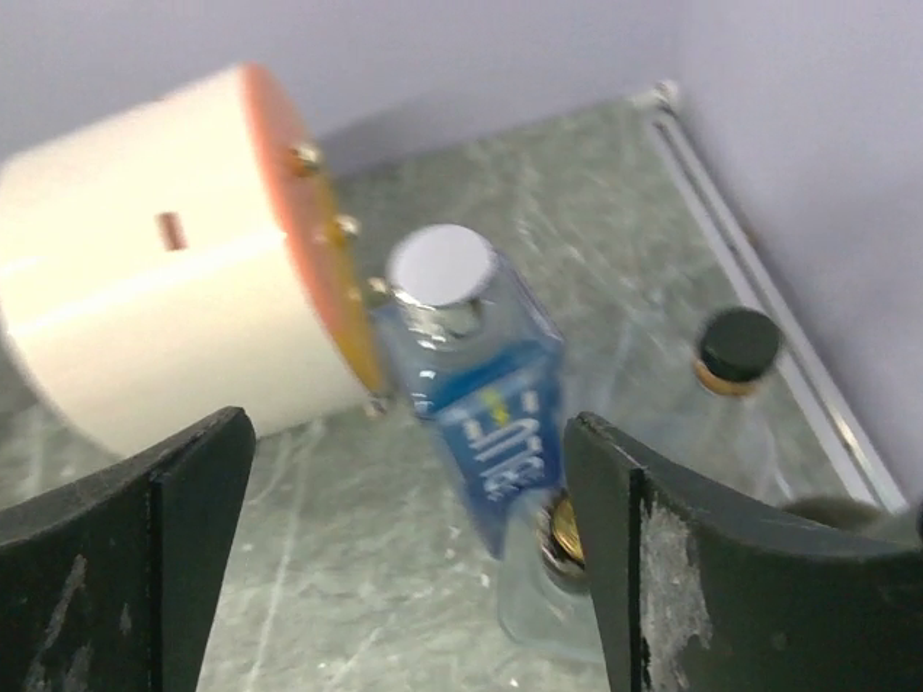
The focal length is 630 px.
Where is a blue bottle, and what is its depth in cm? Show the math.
Position in the image: (473, 345)
Edge pixels: (416, 416), (560, 337)
Span in the image = √((560 − 416)² + (416 − 337)²) = 164 px
Physical span ≈ 5.9 cm
Depth = focal length × physical span ÷ span in the image = 630 × 5.9 ÷ 164 = 22.7 cm
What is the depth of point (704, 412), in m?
0.265
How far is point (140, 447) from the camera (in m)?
0.398
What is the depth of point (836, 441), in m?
0.461
